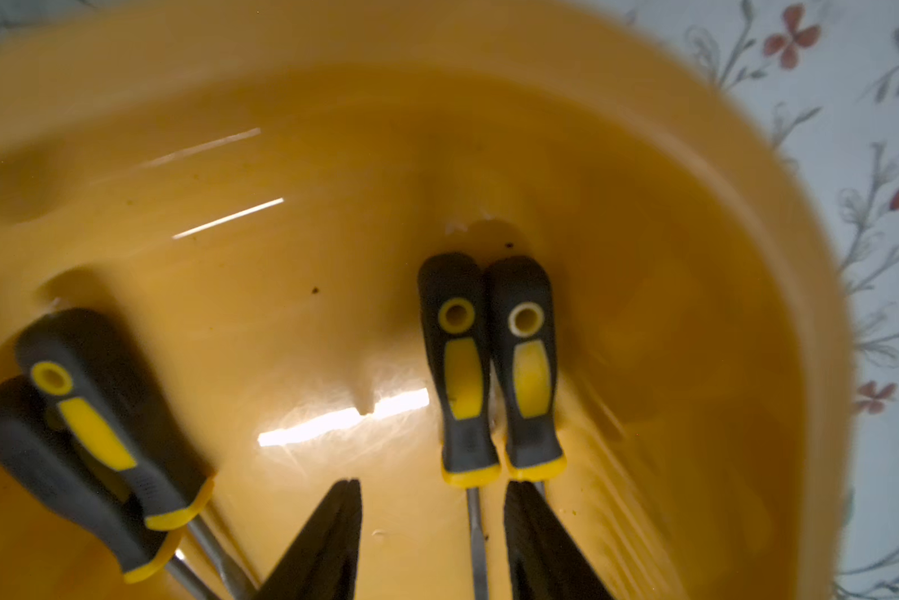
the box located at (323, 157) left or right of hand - left
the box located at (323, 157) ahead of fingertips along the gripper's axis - 2.7 cm
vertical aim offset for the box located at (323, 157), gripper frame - up by 7.3 cm
